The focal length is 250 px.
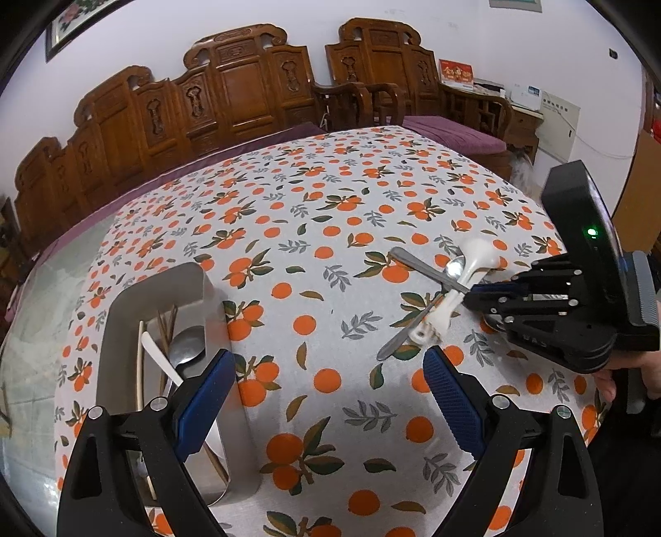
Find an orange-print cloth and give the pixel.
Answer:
(322, 215)

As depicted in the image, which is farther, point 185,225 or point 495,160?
point 495,160

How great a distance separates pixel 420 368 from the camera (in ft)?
0.614

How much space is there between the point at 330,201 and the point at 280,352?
0.782 feet

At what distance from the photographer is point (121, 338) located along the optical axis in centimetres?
19.1

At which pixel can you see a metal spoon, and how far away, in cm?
[188, 347], 20.8 cm

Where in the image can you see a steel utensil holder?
[120, 314]

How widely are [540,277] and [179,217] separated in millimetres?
518

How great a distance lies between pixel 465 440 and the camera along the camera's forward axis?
0.068 m

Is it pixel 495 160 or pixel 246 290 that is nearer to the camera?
pixel 246 290

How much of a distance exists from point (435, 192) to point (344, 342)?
0.291 metres

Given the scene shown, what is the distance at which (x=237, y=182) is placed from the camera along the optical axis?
450mm

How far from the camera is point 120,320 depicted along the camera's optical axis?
7.75 inches

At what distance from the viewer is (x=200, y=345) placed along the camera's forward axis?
21.0 cm

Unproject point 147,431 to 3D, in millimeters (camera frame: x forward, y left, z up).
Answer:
(53, 57, -46)

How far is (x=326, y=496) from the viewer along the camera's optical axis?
0.127 metres

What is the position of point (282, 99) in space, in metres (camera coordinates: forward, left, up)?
(1.004, 0.235, 0.893)

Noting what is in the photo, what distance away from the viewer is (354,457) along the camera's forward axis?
14.6 cm

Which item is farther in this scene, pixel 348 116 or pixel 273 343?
pixel 348 116

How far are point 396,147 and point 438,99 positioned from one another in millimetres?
1169
